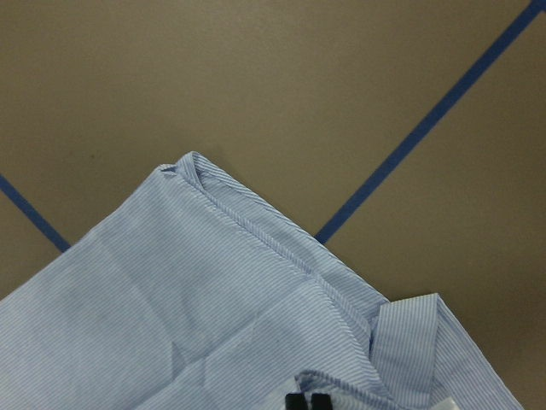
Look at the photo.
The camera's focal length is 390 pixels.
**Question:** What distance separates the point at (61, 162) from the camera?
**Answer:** I'd say 34.0 centimetres.

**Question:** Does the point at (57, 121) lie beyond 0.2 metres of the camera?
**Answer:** yes

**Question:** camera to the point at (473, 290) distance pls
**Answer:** It's roughly 29.3 centimetres from the lens.

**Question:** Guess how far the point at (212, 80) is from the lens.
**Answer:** Approximately 32.2 centimetres.

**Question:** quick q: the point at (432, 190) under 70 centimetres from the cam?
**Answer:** yes

